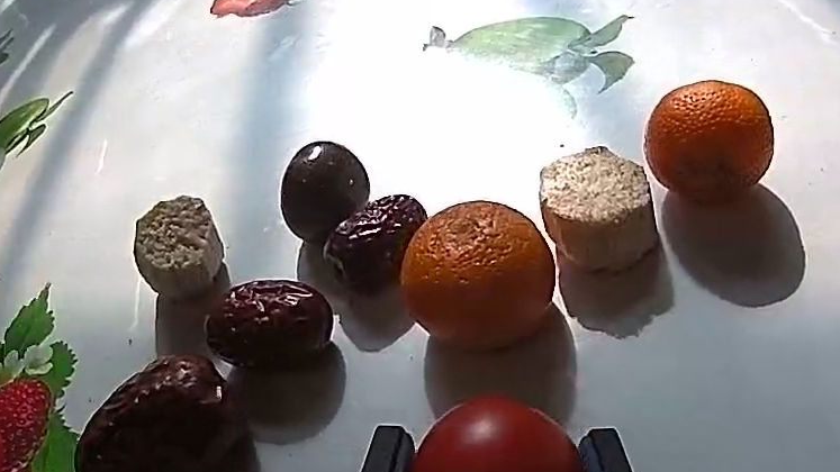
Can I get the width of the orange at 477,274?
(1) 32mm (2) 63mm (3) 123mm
(1) 32mm
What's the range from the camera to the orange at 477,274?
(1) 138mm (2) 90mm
(1) 138mm
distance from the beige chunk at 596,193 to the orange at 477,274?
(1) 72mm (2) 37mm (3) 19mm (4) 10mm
(2) 37mm
